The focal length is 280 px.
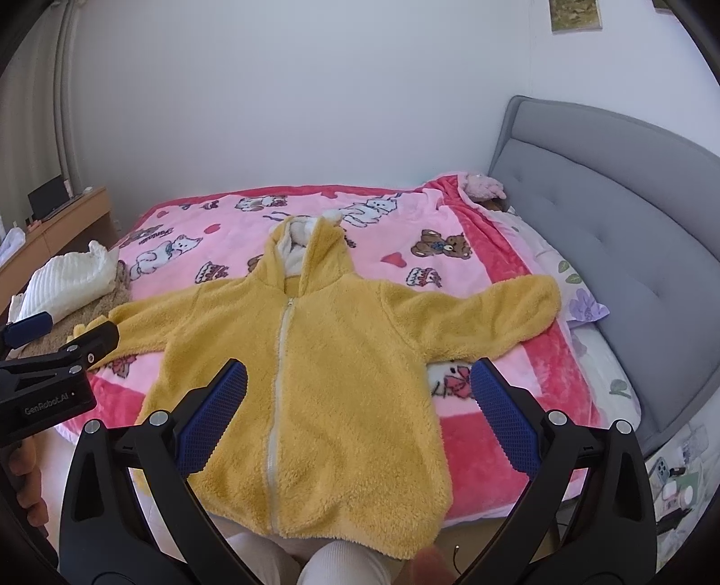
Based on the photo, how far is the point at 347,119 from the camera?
126.4 cm

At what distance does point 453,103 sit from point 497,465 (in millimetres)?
1556

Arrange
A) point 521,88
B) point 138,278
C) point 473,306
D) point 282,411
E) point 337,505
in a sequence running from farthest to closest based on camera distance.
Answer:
point 521,88 → point 138,278 → point 473,306 → point 282,411 → point 337,505

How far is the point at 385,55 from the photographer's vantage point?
1046 millimetres

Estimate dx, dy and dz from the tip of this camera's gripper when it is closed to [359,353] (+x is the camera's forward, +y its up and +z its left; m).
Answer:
(0.356, -0.089, -0.007)

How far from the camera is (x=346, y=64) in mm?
1082

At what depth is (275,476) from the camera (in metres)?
0.316

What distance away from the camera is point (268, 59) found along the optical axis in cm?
103.7

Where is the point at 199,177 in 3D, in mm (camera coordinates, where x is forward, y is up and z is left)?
(1403, 653, 956)

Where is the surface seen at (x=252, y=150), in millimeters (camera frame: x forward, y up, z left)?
(1337, 741, 575)

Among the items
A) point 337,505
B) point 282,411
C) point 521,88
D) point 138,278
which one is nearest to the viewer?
point 337,505

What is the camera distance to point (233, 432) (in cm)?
36.5

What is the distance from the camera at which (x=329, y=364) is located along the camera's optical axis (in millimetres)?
469

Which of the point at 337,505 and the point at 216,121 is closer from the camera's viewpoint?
the point at 337,505

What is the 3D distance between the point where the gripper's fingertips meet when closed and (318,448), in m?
0.299

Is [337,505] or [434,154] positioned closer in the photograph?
[337,505]

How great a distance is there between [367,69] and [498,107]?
75.6 cm

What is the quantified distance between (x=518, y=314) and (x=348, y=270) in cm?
43.1

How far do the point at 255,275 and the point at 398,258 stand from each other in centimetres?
41.4

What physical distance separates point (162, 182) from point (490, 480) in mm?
2082

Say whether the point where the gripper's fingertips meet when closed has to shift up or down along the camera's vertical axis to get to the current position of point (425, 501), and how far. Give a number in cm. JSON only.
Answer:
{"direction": "down", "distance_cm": 24.9}

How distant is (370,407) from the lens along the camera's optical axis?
397 millimetres

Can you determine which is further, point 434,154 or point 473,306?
point 434,154

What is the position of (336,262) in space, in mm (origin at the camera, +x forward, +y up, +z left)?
(709, 54, 48)

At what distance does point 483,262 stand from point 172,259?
3.400 feet

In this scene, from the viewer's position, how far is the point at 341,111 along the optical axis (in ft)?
4.060

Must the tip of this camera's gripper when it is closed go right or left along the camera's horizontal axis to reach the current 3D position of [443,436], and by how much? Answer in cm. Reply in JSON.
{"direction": "right", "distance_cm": 14.6}
